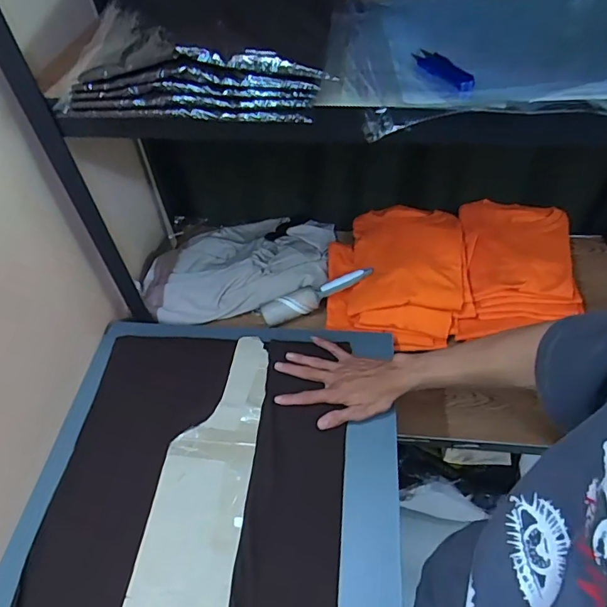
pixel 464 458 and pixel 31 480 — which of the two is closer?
pixel 31 480

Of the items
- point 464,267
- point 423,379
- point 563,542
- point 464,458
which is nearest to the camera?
point 563,542

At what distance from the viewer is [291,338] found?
2.651 feet

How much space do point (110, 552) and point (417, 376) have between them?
0.53 metres

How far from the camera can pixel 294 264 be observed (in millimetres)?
954

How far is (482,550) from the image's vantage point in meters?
0.44

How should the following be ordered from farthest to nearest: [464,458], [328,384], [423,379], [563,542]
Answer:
[464,458], [328,384], [423,379], [563,542]

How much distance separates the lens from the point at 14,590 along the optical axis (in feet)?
1.99

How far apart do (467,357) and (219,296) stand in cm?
49.0

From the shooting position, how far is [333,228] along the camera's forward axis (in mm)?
1072

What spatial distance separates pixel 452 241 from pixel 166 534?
0.68 metres

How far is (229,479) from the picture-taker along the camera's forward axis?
2.165 feet

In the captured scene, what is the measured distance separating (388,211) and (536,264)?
30.0 cm

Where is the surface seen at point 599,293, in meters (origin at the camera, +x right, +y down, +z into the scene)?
(0.574, -0.019, 0.912)

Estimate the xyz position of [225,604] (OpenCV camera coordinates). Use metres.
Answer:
(-0.093, 0.360, 0.564)

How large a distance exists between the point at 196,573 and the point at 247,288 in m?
0.49

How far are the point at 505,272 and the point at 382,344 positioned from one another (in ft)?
0.88

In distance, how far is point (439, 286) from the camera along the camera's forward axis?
82.6 cm

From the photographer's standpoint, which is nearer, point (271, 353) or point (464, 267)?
point (271, 353)

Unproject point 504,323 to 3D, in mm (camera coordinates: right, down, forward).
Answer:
(352, 36, 826)

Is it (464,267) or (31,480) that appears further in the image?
(464,267)

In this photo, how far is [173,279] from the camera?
0.93m

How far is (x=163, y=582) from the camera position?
1.895 feet
